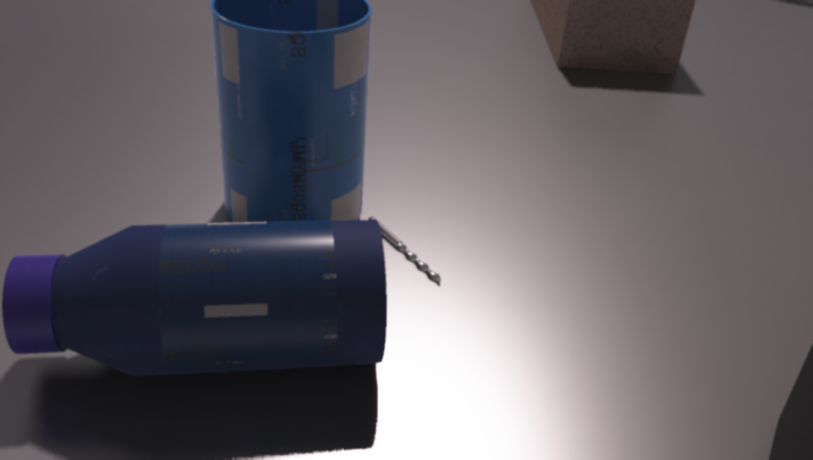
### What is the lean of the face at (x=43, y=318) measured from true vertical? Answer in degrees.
21 degrees

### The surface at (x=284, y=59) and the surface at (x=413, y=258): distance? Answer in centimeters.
9.1cm

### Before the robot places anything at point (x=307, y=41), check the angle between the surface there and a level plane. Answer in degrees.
90 degrees

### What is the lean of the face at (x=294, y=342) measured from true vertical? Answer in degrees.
1 degree

